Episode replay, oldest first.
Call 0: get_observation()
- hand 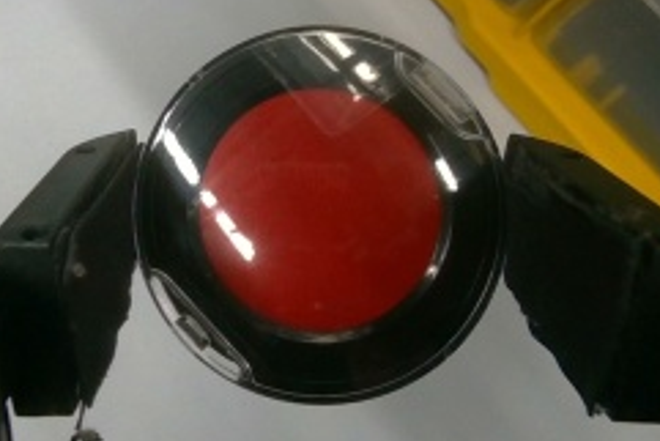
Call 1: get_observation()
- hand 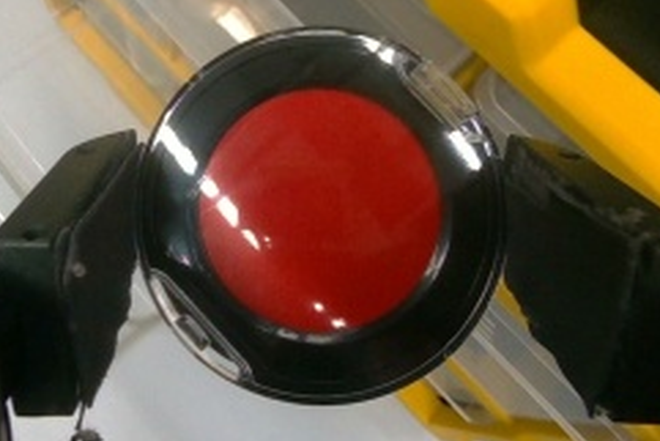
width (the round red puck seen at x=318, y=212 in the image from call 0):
0.035 meters
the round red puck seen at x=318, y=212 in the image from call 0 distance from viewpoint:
0.085 meters
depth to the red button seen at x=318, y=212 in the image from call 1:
0.085 meters
